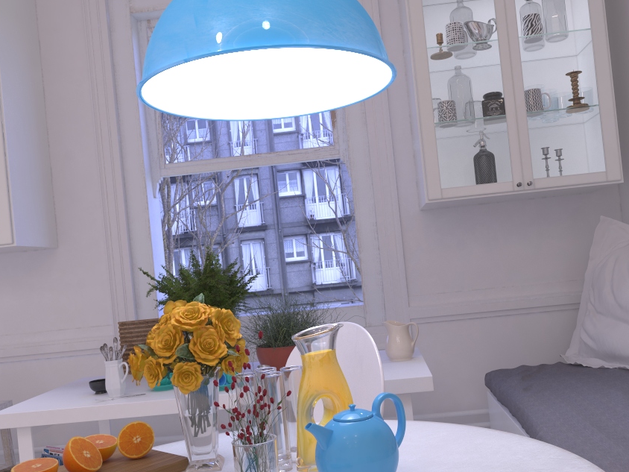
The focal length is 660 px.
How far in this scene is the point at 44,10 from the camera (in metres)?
3.38

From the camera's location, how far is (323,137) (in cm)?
338

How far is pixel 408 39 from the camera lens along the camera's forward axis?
284 cm

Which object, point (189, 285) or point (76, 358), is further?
point (76, 358)

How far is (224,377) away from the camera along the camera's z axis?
2296 mm

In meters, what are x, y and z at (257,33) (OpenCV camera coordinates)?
(-0.10, -0.37, 1.21)

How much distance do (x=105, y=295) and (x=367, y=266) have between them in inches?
51.4

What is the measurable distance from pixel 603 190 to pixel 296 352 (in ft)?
6.16

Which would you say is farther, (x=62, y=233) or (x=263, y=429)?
(x=62, y=233)

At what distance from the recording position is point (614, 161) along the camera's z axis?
2716 millimetres

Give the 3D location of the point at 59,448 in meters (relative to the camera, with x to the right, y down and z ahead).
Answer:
(-1.14, 0.95, 2.98)

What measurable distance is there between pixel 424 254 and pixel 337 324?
76.8 inches

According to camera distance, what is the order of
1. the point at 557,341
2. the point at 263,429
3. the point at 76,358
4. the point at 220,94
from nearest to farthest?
1. the point at 263,429
2. the point at 220,94
3. the point at 557,341
4. the point at 76,358

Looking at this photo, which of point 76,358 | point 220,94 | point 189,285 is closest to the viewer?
point 220,94

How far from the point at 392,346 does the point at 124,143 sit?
68.7 inches

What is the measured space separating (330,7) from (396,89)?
1.99 meters

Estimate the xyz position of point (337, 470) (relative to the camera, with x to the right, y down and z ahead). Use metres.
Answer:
(0.04, 0.37, 1.03)

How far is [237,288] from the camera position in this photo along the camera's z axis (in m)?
2.78

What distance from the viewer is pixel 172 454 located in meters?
1.37

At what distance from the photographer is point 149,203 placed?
11.0ft

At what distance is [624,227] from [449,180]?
816 mm

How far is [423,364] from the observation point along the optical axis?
2375mm

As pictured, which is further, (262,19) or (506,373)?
(506,373)
